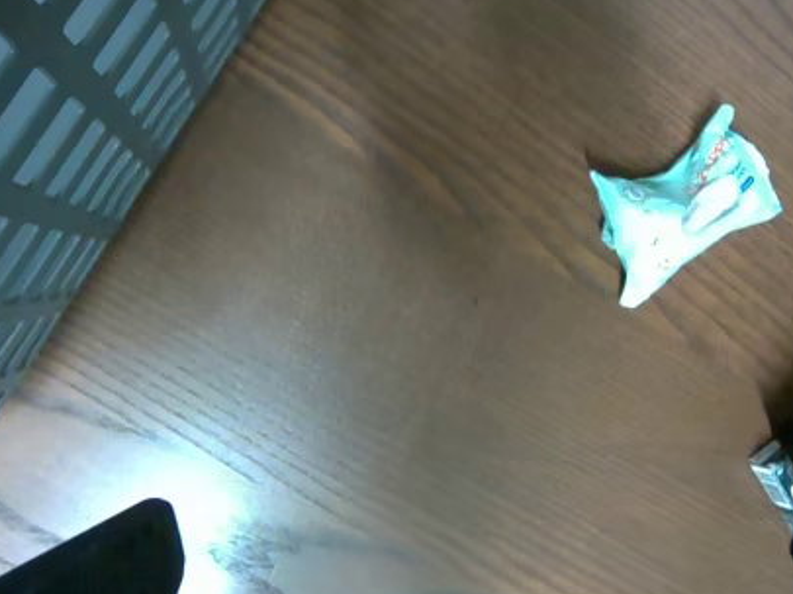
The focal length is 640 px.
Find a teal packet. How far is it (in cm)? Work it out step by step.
Position in the image: (676, 210)
Edge pixels: (605, 243), (763, 162)
Size in the image = sqrt((763 - 605)^2 + (243 - 162)^2) = 178 px
True size: about 10.6 cm
Distance = focal length * true size / size in the image = 640 * 10.6 / 178 = 38.1 cm
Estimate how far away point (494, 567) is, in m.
0.367
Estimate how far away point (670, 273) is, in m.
0.363
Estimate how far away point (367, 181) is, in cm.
34.9
